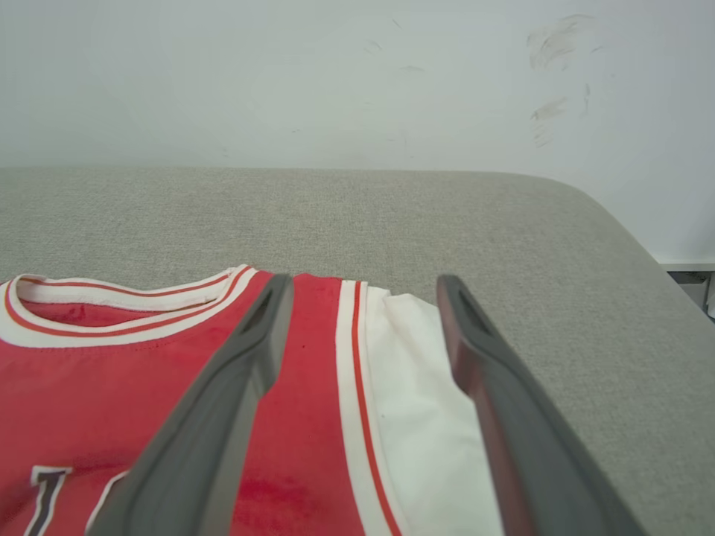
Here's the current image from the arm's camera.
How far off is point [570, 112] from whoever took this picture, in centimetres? Around 52.0 cm.
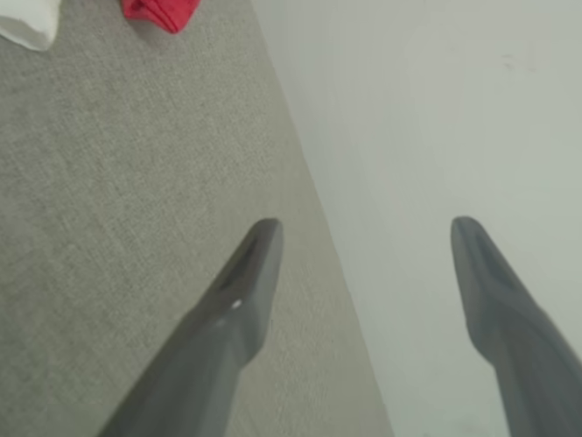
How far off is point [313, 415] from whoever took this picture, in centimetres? Around 33.4 cm.
